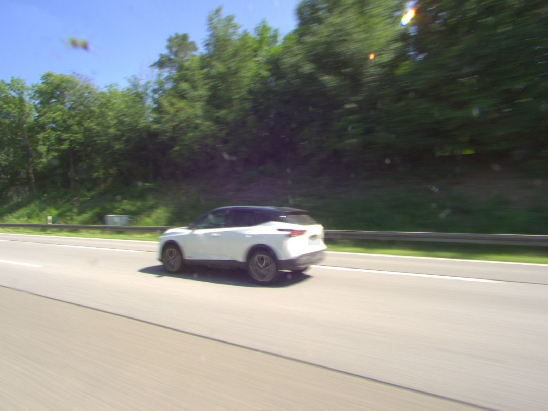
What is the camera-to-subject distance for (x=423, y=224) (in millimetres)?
15740

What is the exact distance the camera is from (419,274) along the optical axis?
26.9 feet

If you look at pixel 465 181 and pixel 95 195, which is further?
pixel 95 195

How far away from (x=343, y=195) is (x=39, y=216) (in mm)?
31079

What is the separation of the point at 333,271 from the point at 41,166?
50333mm

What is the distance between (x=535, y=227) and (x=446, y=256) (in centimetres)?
512

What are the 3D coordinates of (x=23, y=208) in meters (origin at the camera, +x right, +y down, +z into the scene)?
(-30.23, 0.30, 39.49)

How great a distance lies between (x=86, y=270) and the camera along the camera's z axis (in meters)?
8.50

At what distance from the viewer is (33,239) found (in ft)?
62.0

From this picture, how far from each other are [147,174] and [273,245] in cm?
2964

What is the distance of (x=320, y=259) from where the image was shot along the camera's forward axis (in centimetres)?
631

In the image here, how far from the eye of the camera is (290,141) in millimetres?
30487

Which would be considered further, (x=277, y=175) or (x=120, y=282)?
(x=277, y=175)

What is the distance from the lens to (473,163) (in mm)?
18165

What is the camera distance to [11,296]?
5.91 meters

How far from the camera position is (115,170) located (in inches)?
1490

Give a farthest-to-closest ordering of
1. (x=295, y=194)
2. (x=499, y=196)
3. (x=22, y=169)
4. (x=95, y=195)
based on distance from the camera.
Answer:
1. (x=22, y=169)
2. (x=95, y=195)
3. (x=295, y=194)
4. (x=499, y=196)

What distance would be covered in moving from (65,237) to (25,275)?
1502 cm

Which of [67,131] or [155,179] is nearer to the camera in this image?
[155,179]

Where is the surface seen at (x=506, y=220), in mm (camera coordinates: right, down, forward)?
(9563, 582, 14212)

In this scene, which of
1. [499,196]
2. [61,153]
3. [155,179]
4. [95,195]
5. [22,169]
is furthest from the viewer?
[22,169]

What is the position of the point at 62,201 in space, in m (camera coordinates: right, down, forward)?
(-23.95, -0.43, 37.22)

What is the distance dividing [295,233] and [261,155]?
23337 mm
